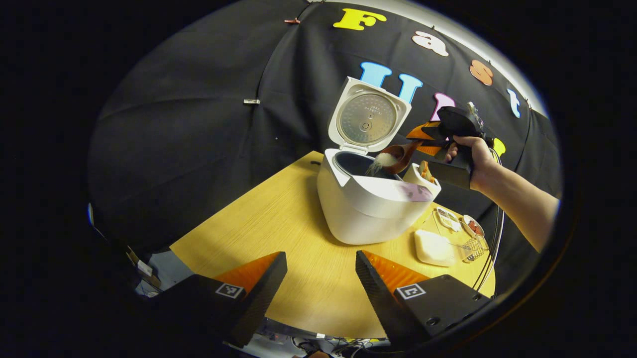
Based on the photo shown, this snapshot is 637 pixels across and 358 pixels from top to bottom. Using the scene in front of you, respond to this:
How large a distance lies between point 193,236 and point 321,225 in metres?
0.318

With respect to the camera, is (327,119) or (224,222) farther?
(327,119)

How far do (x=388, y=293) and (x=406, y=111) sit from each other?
0.537 metres

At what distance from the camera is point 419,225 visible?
49.4 cm

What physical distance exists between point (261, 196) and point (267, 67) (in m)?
0.772

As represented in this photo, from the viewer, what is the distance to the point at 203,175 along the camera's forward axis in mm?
650

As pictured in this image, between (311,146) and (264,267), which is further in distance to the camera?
(311,146)

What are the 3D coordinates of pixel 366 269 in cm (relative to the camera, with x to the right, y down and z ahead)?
(3.9, 8.4, 11.2)

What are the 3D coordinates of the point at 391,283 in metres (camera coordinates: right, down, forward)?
(0.049, 0.079, 0.080)

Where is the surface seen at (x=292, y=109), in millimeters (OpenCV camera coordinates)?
(-143, -443, 760)

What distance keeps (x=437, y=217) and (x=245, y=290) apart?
789mm

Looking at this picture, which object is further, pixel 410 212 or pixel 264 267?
pixel 410 212

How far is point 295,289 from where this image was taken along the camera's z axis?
226mm

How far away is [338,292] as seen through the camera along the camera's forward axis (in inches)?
9.34

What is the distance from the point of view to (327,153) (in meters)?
0.450

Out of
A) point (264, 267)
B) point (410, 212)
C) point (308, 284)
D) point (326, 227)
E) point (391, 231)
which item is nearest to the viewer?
point (264, 267)

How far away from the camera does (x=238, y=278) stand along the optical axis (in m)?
0.087

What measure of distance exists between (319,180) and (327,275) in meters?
0.295

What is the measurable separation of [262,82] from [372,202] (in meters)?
0.857

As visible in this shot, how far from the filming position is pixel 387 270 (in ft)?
0.327

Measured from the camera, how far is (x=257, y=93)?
0.682 meters

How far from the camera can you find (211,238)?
259 mm

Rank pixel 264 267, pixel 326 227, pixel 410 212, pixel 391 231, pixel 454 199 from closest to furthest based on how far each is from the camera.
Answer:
1. pixel 264 267
2. pixel 410 212
3. pixel 391 231
4. pixel 326 227
5. pixel 454 199
